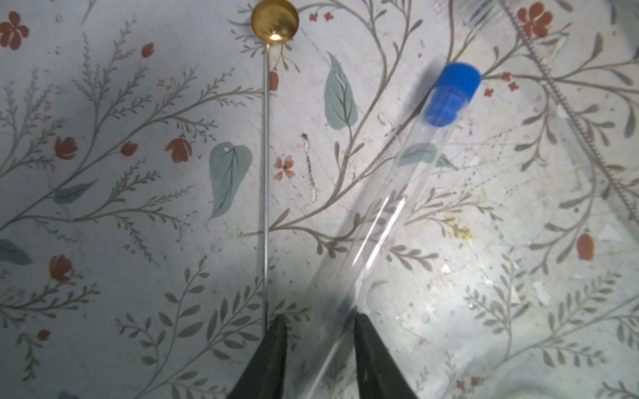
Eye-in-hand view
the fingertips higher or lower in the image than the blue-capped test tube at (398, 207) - lower
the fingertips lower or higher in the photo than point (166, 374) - higher
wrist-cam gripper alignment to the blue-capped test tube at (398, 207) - right 3.6 cm, up 4.0 cm
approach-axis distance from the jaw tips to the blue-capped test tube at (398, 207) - 2.6 cm
